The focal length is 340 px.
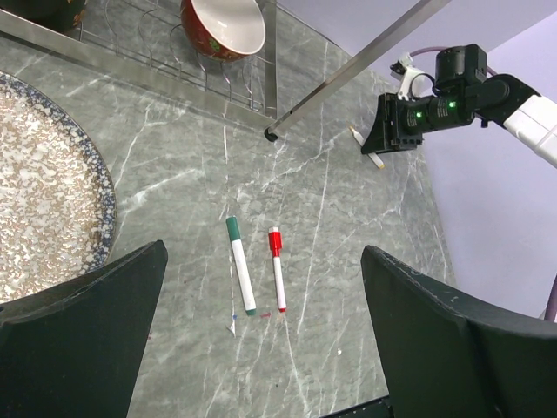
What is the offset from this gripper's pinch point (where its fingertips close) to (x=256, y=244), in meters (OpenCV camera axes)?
(-0.022, 0.026, 0.305)

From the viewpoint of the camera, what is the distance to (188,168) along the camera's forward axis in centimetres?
42.5

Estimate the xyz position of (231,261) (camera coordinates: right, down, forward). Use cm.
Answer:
(-5.6, 6.2, 42.3)

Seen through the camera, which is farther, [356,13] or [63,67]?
[356,13]

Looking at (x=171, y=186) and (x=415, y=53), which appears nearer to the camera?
(x=171, y=186)

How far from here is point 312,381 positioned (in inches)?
17.36

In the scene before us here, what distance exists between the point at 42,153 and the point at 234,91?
28.6 centimetres

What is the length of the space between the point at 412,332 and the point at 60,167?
1.136 feet

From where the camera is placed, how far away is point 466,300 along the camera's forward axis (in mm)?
88

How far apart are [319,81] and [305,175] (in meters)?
0.238

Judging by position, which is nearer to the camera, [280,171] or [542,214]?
[280,171]

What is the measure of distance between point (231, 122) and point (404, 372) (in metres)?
0.447

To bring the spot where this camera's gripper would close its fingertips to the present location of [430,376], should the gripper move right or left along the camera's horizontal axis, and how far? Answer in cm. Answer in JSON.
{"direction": "right", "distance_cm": 4.3}

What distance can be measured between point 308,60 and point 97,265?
1.823ft

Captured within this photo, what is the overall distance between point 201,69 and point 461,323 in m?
0.502

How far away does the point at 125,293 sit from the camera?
0.109 meters

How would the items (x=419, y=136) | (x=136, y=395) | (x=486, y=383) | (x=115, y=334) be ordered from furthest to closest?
(x=419, y=136), (x=136, y=395), (x=115, y=334), (x=486, y=383)

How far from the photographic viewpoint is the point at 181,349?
1.154 feet

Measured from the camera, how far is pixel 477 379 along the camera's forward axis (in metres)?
0.063

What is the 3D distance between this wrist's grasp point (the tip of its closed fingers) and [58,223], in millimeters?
252

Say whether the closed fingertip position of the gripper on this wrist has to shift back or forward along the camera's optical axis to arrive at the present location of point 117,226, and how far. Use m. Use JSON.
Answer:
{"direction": "forward", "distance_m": 0.202}

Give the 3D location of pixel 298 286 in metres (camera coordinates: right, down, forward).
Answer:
(0.029, 0.105, 0.477)

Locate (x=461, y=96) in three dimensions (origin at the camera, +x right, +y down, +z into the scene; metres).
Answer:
(0.279, -0.174, 0.511)

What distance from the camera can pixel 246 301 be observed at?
40.9cm

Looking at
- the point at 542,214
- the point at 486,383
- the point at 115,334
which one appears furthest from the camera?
the point at 542,214

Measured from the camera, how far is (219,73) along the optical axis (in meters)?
0.511

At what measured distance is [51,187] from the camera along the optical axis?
0.315 meters
